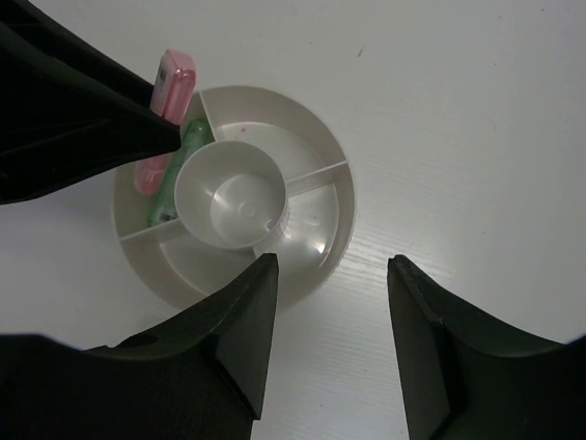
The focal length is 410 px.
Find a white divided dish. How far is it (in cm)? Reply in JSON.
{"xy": [266, 189], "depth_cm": 23.9}
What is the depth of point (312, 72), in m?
0.363
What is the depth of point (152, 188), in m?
0.238
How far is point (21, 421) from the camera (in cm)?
3.3
